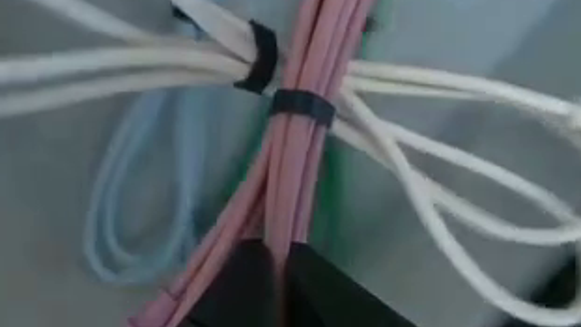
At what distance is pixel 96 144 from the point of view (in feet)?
0.529

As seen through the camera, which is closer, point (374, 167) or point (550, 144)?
point (550, 144)

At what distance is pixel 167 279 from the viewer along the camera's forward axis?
0.586 feet

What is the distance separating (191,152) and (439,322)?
7.8cm

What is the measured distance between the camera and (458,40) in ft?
0.567

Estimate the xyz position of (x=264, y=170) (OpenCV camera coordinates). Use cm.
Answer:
(-0.5, 0.1, 11.1)

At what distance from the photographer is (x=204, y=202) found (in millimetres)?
172

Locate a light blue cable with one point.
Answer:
(178, 103)

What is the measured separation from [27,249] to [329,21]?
0.368 feet

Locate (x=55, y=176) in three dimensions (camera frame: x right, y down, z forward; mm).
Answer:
(-65, 4, 163)

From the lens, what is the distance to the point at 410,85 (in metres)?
0.134

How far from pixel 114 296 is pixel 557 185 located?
12.2 centimetres

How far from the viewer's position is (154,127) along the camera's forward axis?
0.530 feet

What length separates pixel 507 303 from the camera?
0.144 metres

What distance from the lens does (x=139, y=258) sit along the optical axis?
0.579 feet

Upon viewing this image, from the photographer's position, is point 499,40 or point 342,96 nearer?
point 342,96

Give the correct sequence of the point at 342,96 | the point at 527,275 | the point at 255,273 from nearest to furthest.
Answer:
the point at 255,273 < the point at 342,96 < the point at 527,275
